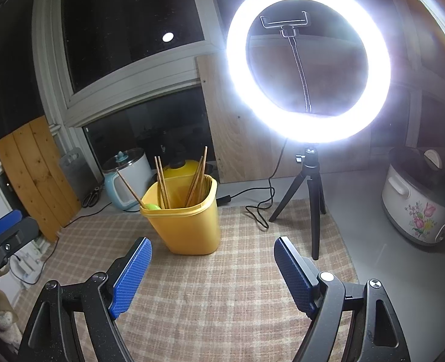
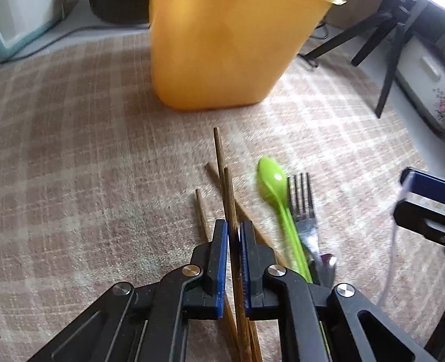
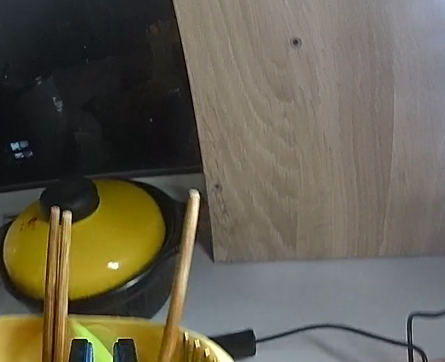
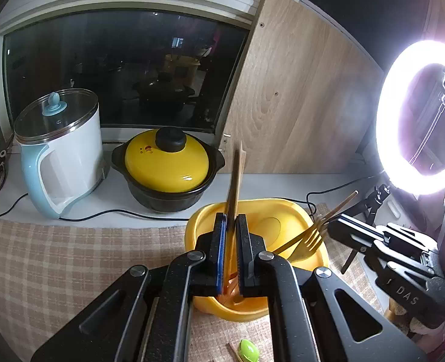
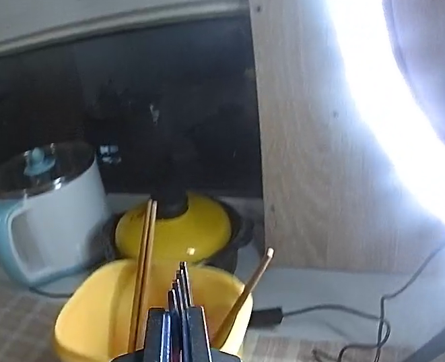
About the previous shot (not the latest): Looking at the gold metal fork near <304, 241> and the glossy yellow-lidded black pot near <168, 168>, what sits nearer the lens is the gold metal fork.
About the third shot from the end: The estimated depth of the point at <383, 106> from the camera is 31.3 centimeters.
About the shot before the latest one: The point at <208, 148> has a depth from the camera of 34.7 centimeters.
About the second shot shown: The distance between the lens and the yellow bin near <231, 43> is 12.7 centimeters.
